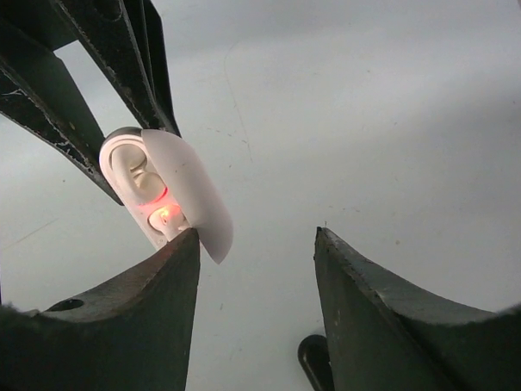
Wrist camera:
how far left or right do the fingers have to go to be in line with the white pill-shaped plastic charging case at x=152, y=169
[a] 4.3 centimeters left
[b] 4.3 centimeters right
[a]
